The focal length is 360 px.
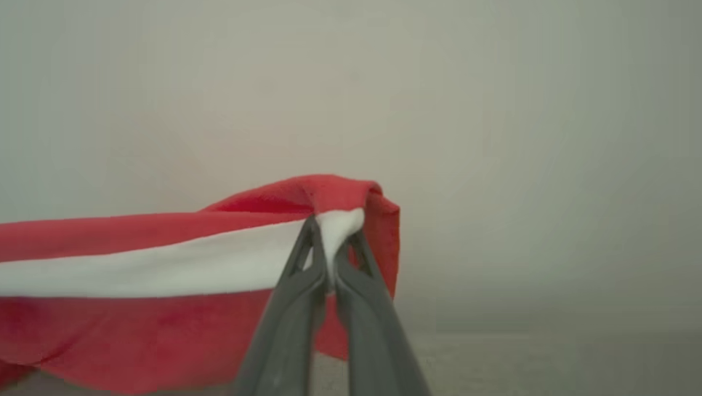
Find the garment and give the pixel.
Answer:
(118, 332)

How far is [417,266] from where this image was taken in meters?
0.37

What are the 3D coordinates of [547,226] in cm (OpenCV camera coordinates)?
(18.2, 2.7, 33.0)

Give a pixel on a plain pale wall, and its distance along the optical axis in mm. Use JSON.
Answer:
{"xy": [532, 107], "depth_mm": 289}

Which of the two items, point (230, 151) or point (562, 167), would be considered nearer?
point (562, 167)

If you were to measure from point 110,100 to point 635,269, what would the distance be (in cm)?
53.3

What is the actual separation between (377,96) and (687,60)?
9.06 inches

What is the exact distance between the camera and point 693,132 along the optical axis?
0.918ft

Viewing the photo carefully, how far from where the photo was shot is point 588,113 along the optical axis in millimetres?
285

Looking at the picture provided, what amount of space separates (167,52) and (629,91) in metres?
0.38

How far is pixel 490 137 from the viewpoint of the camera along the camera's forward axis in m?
0.30

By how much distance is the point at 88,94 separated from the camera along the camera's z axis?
13.02 inches

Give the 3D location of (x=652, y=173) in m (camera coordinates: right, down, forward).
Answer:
(0.253, -0.021, 0.298)

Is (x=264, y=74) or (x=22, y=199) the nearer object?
(x=264, y=74)

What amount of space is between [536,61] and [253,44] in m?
0.22

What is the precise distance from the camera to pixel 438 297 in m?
0.39

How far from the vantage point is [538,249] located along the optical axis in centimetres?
34.1

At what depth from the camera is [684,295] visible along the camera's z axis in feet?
1.21

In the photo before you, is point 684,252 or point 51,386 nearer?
point 51,386
